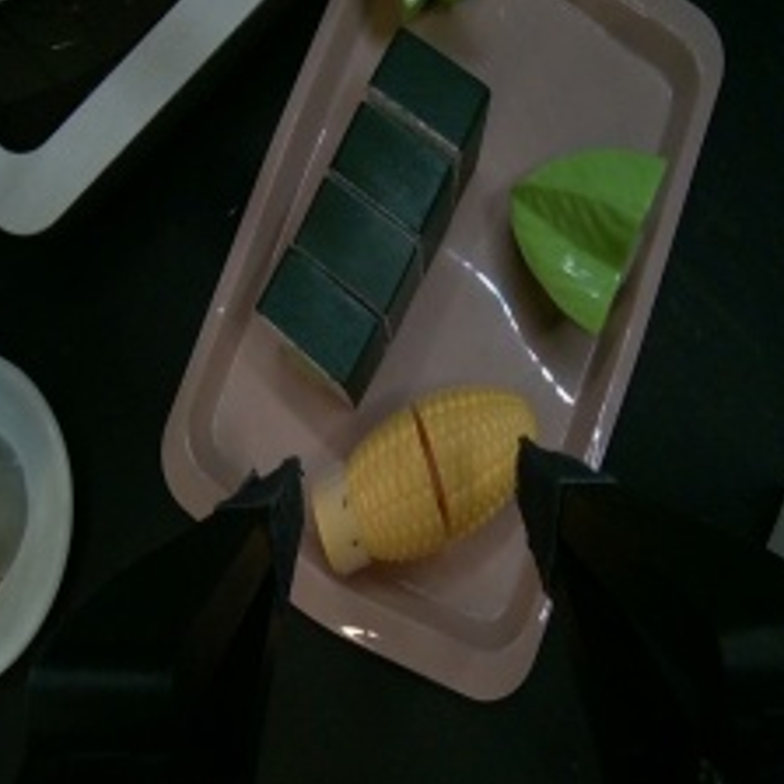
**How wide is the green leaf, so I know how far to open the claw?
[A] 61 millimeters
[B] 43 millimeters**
[B] 43 millimeters

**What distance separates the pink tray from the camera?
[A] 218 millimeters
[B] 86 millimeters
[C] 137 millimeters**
[A] 218 millimeters

